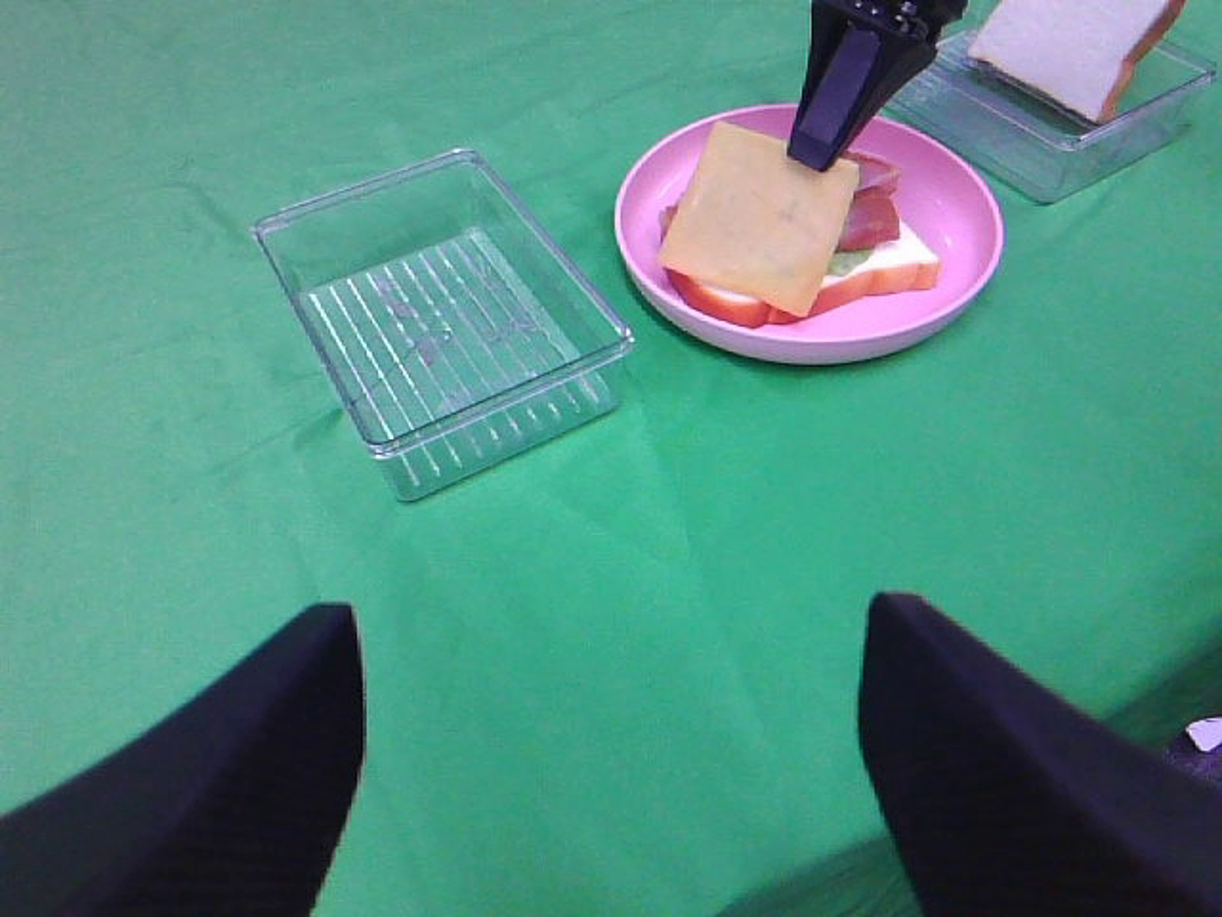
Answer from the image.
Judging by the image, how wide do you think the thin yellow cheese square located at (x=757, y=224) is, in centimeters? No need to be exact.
8 cm
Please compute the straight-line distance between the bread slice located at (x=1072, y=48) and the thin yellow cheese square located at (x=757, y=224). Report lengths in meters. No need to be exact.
0.28 m
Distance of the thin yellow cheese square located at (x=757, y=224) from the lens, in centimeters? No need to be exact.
50 cm
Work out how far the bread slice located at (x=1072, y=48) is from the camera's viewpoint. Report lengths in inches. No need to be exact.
24 in
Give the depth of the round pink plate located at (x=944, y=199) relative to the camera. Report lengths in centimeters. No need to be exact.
55 cm
